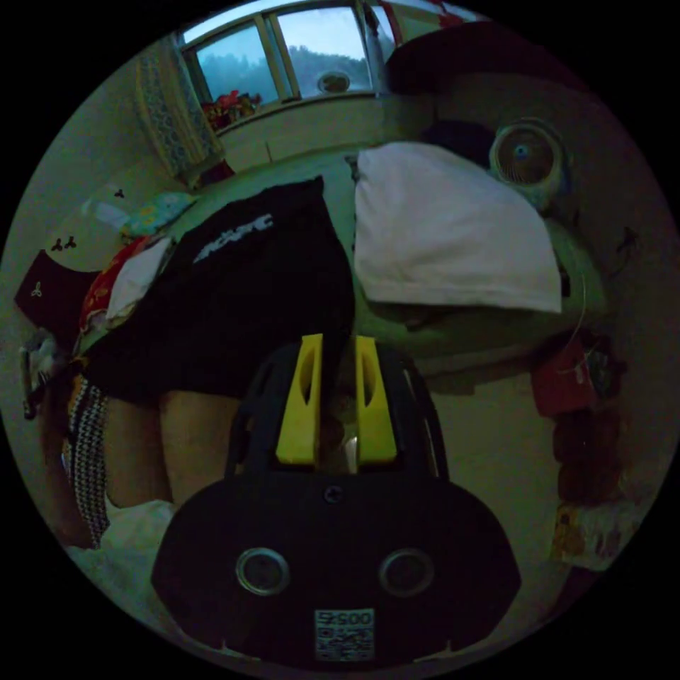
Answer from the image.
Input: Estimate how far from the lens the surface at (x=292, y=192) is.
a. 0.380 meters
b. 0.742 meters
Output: b
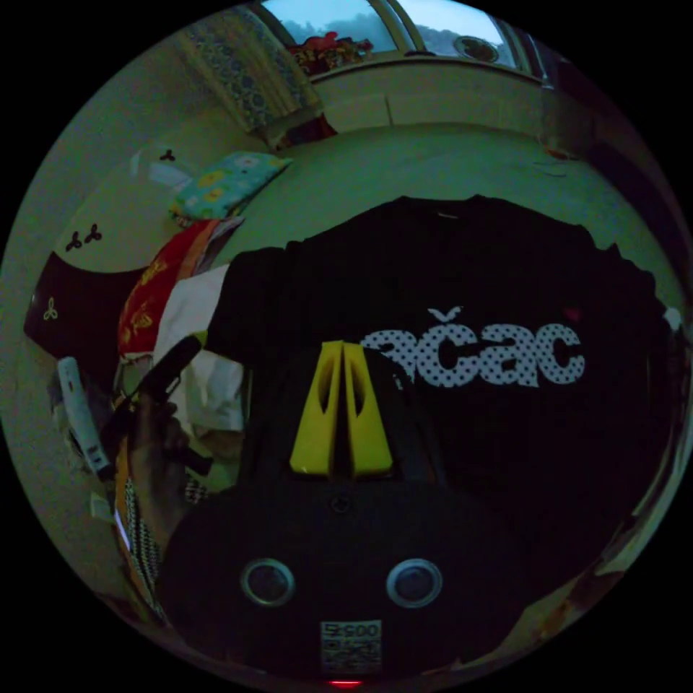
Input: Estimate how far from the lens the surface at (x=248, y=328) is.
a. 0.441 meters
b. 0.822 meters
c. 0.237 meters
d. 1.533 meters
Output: a
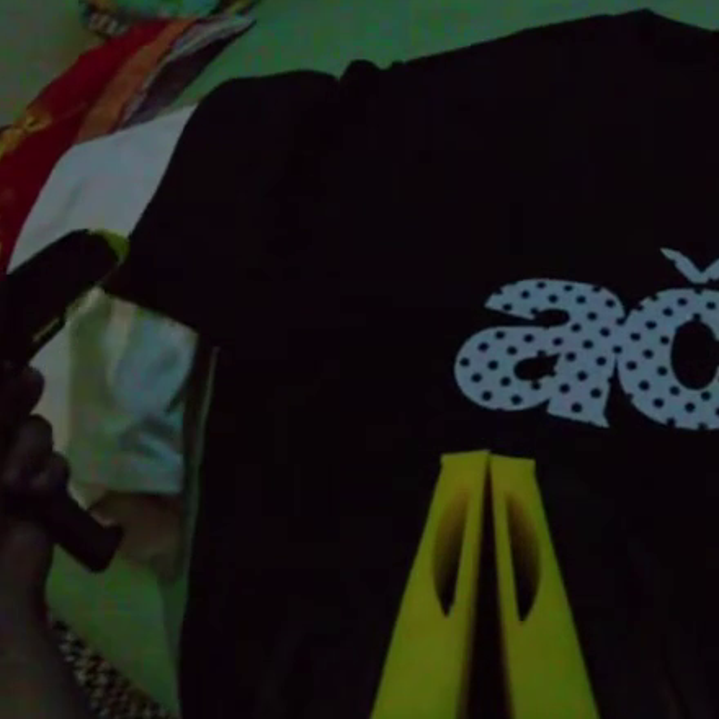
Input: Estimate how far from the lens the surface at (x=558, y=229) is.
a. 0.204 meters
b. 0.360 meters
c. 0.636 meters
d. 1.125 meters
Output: b
